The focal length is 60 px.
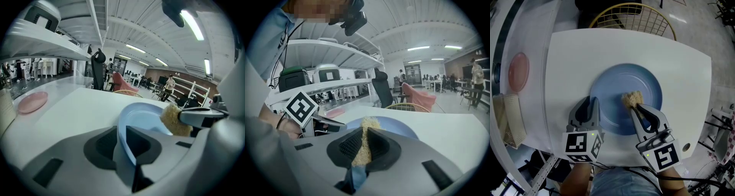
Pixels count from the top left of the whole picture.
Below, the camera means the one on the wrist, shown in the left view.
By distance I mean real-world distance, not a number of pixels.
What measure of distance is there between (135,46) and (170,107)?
15.118ft

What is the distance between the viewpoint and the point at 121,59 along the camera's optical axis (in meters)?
4.832

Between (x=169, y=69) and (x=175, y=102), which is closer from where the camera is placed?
(x=175, y=102)

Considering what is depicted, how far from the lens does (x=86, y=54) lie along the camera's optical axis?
469 mm

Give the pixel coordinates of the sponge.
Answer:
[174,121]

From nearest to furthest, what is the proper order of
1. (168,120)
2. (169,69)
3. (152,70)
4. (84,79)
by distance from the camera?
(168,120), (84,79), (169,69), (152,70)

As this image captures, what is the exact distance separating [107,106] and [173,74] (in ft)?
18.854

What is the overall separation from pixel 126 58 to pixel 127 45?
7.981 ft

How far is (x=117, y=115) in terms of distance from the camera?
18.7 cm

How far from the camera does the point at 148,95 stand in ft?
11.187

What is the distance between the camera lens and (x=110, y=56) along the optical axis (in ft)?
13.263

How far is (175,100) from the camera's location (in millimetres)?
2664

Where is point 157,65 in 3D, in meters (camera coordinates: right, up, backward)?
(3.510, 3.180, -4.665)

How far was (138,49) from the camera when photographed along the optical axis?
8.693ft

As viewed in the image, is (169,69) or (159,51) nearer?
(159,51)

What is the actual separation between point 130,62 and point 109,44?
2367 mm

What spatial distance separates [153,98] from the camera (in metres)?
3.267

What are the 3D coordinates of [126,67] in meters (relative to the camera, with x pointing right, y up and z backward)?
(0.477, 2.923, -5.040)
